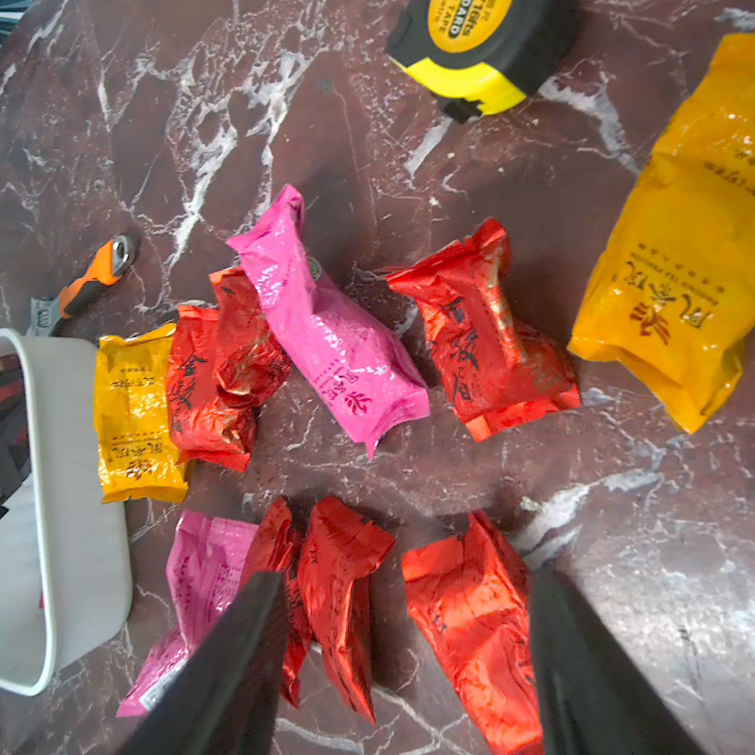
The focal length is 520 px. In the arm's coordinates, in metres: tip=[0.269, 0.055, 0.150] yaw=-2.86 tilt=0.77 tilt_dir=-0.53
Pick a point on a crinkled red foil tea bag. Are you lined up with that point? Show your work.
Crinkled red foil tea bag: at (505, 369)
Spot straight below the gripper: (597, 457)
Gap right in the image ≈ -0.024 m
Gap up in the image ≈ 0.035 m
Image right, in the arm's axes = (cos(yaw), sin(yaw)) = (cos(-2.86), sin(-2.86)) = (-0.961, -0.278)
Image up, in the arm's axes = (-sin(yaw), cos(yaw)) = (0.278, -0.961)
Move = gap right · image right + gap up · image up = -0.024 · (-0.961, -0.278) + 0.035 · (0.278, -0.961) = (0.033, -0.027) m
Target = tip + move = (0.269, 0.055) + (0.033, -0.027) = (0.302, 0.028) m
Length of the move = √(0.033² + (-0.027)²) = 0.043 m
Lined up (within 0.02 m)? 0.043 ≥ 0.02, so no
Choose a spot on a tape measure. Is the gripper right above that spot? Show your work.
Tape measure: at (485, 30)
Spot straight below the gripper: (597, 457)
Gap right in the image ≈ -0.028 m
Gap up in the image ≈ 0.158 m
Image right, in the arm's axes = (cos(yaw), sin(yaw)) = (cos(-2.86), sin(-2.86)) = (-0.961, -0.278)
Image up, in the arm's axes = (-sin(yaw), cos(yaw)) = (0.278, -0.961)
Move = gap right · image right + gap up · image up = -0.028 · (-0.961, -0.278) + 0.158 · (0.278, -0.961) = (0.071, -0.144) m
Target = tip + move = (0.269, 0.055) + (0.071, -0.144) = (0.340, -0.089) m
Length of the move = √(0.071² + (-0.144)²) = 0.161 m
Lined up (within 0.02 m)? 0.161 ≥ 0.02, so no
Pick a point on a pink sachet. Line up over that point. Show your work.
Pink sachet: at (347, 352)
Spot straight below the gripper: (597, 457)
Gap right in the image ≈ -0.100 m
Gap up in the image ≈ 0.039 m
Image right, in the arm's axes = (cos(yaw), sin(yaw)) = (cos(-2.86), sin(-2.86)) = (-0.961, -0.278)
Image up, in the arm's axes = (-sin(yaw), cos(yaw)) = (0.278, -0.961)
Move = gap right · image right + gap up · image up = -0.100 · (-0.961, -0.278) + 0.039 · (0.278, -0.961) = (0.107, -0.010) m
Target = tip + move = (0.269, 0.055) + (0.107, -0.010) = (0.376, 0.045) m
Length of the move = √(0.107² + (-0.010)²) = 0.107 m
Already lined up (within 0.02 m)? 0.107 ≥ 0.02, so no
